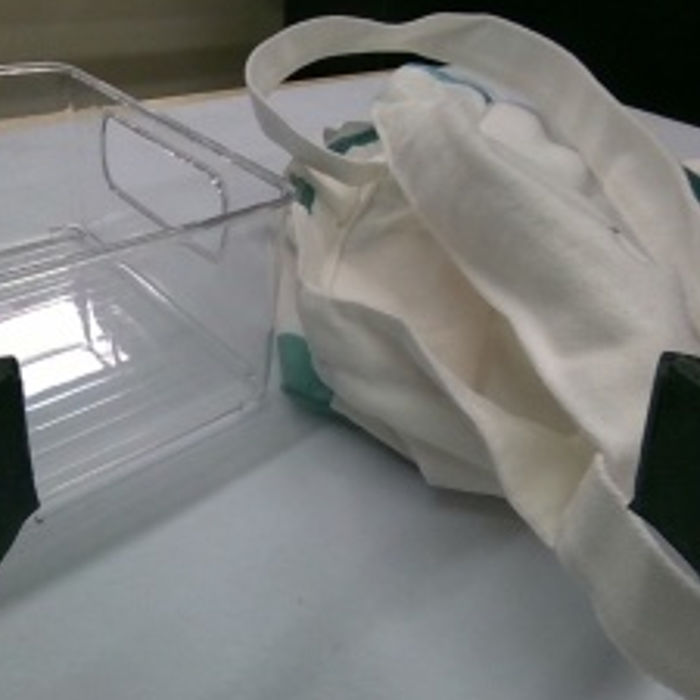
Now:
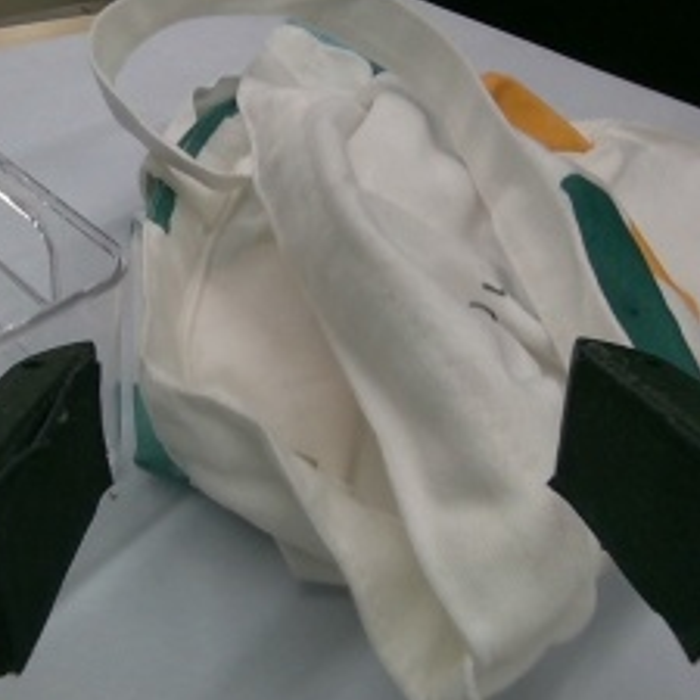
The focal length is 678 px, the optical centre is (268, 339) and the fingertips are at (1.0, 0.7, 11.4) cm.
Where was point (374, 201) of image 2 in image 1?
[501, 146]
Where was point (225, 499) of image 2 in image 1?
[366, 403]
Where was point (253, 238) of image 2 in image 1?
[382, 231]
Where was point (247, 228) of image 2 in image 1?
[376, 225]
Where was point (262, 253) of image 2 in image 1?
[391, 239]
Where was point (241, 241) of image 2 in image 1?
[370, 234]
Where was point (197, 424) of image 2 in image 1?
[346, 330]
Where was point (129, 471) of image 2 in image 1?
[273, 403]
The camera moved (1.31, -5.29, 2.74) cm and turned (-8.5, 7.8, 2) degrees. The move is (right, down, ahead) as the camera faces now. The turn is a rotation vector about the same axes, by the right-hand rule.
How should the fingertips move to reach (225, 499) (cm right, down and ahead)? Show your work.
In image 1: (366, 403)
Lens distortion: small
Without the rotation = (366, 403) rotated by (8.5, -7.8, -2) degrees = (273, 300)
Shift in y = 300 − 499 = -199 px
Pixels from centre = 300 − 339 = -39 px
Depth = (focal length × move down − pixels from centre × move ahead) / shift = (678 × (-5.29) − (-39) × 2.74) / (-199) = (-3586.62 − (-106.86)) / (-199) = -3479.76 / (-199) = 17.5 cm
Right of the camera = (x − centre x) × depth / focal length = (225 − 268) × 17.5 / 678 = -1.1 cm
Down from the camera = (y − centre y) × depth / focal length = (499 − 339) × 17.5 / 678 = 4.1 cm
Offset = (right, down, depth) − fingertips = (-1.1, 4.1, 17.5) − (1.0, 0.7, 11.4) = (-2.1, 3.4, 6.1) cm
Between the fingers? no
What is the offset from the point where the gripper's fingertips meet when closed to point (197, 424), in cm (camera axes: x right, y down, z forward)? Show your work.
In image 1: (346, 330)
Lens distortion: small
Without the rotation = (346, 330) rotated by (8.5, -7.8, -2) degrees = (251, 228)
Shift in y = 228 − 424 = -196 px
Pixels from centre = 228 − 339 = -111 px
Depth = (focal length × move down − pixels from centre × move ahead) / shift = (678 × (-5.29) − (-111) × 2.74) / (-196) = (-3586.62 − (-304.14)) / (-196) = -3282.48 / (-196) = 16.7 cm
Right of the camera = (x − centre x) × depth / focal length = (197 − 268) × 16.7 / 678 = -1.7 cm
Down from the camera = (y − centre y) × depth / focal length = (424 − 339) × 16.7 / 678 = 2.1 cm
Offset = (right, down, depth) − fingertips = (-1.7, 2.1, 16.7) − (1.0, 0.7, 11.4) = (-2.7, 1.4, 5.3) cm
Between the fingers? no
